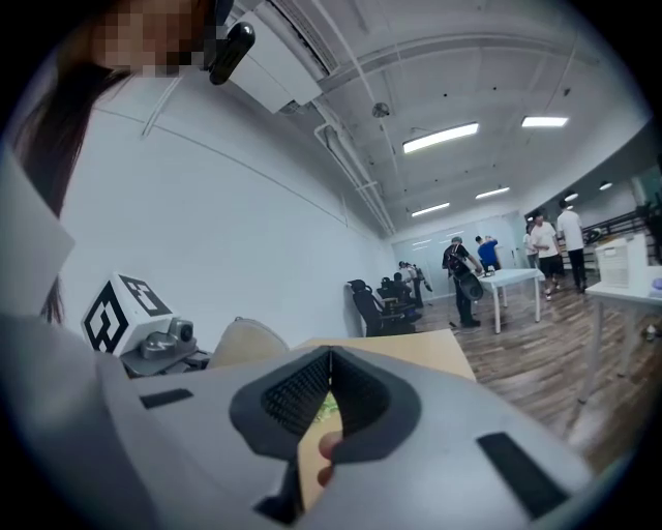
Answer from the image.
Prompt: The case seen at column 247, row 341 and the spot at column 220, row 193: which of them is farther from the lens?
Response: spot at column 220, row 193

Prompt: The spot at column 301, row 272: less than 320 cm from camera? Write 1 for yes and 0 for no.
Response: 1

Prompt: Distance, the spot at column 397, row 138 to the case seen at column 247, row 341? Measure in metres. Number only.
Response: 3.61

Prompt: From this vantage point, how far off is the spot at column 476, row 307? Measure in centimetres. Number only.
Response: 257

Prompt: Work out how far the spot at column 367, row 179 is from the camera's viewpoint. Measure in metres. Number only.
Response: 2.28

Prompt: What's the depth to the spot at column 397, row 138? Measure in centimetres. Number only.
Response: 235

